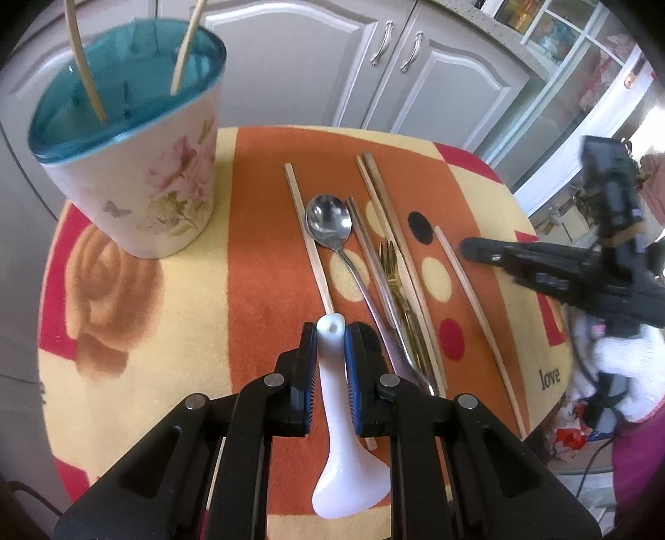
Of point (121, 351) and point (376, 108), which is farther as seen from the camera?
point (376, 108)

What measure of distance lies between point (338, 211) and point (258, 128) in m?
0.146

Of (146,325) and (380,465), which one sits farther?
(146,325)

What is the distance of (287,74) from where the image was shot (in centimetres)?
37.1

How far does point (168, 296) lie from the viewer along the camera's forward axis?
14.8 centimetres

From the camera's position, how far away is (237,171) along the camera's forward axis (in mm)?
205

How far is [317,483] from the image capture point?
11.9 centimetres

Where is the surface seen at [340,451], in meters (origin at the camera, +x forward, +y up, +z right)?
(0.112, -0.096, 0.006)

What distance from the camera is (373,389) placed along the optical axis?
0.076 m

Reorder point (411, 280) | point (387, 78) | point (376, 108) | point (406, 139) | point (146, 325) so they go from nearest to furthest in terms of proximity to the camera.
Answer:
point (146, 325)
point (411, 280)
point (406, 139)
point (387, 78)
point (376, 108)

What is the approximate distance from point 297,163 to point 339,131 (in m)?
0.083

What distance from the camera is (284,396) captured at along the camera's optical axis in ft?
0.246

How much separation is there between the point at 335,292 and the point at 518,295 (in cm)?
21.7

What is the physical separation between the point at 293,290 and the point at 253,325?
1.41 inches

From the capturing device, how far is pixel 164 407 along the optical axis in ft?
0.385

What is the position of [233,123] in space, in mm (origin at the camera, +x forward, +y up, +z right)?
(442, 308, -197)

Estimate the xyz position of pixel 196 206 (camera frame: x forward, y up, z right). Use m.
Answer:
(0.143, 0.041, -0.083)

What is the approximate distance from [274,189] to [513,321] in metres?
0.269

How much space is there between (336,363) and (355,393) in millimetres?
48

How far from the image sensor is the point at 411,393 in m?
0.070

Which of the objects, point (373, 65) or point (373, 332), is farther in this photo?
point (373, 65)

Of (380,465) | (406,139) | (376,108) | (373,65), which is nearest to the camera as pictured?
(380,465)

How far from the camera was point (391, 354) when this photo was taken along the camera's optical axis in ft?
0.545
